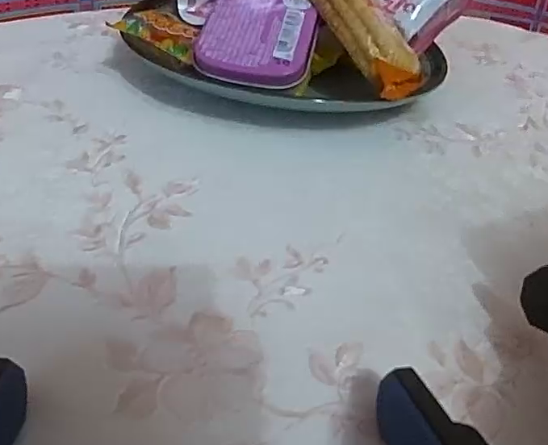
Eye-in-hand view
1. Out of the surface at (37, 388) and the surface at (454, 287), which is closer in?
surface at (37, 388)
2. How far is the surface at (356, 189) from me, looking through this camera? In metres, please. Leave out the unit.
0.186
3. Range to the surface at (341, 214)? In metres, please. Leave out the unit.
0.174
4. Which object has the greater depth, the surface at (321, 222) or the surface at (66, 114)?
surface at (66, 114)
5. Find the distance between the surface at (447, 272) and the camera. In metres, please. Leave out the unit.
0.160
